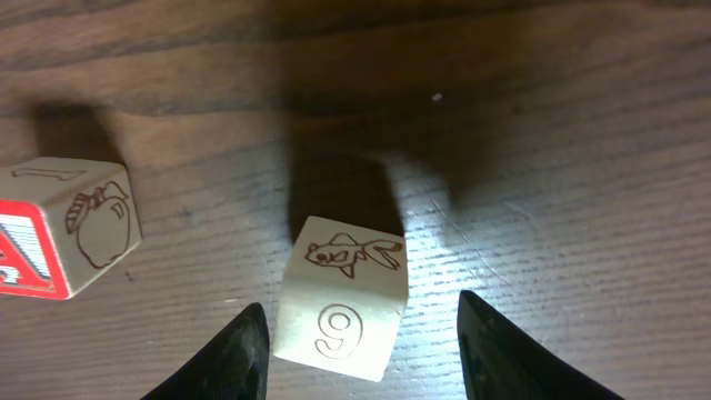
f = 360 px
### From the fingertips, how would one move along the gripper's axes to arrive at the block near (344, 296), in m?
left 0.002 meters, up 0.010 meters and forward 0.001 meters

